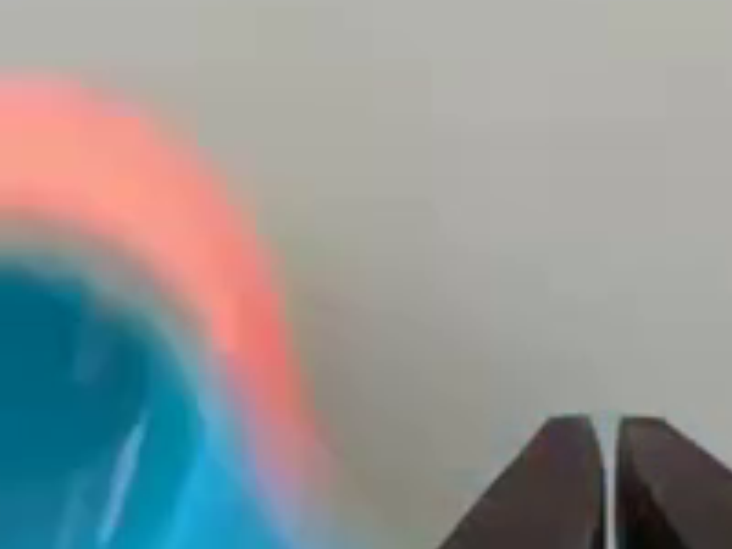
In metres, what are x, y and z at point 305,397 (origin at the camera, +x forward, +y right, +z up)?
(0.244, -0.011, -0.025)

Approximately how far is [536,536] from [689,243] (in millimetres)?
184

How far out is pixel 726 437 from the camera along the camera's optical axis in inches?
10.06

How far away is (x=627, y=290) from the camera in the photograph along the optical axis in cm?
25.0

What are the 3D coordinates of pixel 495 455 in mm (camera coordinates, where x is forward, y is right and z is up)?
(249, 28, -38)

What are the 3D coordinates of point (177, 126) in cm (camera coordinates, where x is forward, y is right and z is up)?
(23.5, -3.6, 2.9)

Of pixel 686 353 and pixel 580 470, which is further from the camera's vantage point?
pixel 686 353

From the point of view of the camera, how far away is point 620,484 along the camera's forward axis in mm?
92

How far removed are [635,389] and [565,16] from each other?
8.1 cm

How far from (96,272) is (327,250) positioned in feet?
0.23

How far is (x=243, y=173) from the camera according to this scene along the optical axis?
23.8cm

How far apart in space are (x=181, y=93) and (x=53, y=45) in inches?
0.98

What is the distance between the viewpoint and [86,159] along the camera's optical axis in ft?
0.77

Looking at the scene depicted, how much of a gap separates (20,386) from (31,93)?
74 millimetres

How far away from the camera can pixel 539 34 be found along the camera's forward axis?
24.2 cm

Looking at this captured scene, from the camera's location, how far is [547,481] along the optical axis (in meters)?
0.09

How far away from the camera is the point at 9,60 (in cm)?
23.1

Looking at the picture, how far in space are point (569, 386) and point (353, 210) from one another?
0.194 ft

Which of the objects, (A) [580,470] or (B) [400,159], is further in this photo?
(B) [400,159]

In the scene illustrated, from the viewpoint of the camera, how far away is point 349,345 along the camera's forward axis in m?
0.24
